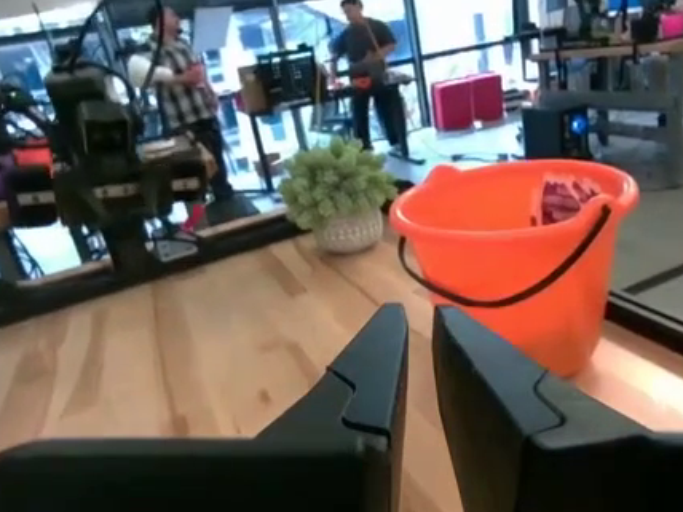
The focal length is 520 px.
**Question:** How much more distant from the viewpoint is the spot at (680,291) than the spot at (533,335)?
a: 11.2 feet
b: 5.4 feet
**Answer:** b: 5.4 feet

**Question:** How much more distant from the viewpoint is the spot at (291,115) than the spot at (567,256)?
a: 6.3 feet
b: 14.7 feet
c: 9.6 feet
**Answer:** b: 14.7 feet

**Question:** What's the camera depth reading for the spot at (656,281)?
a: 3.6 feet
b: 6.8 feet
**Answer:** b: 6.8 feet

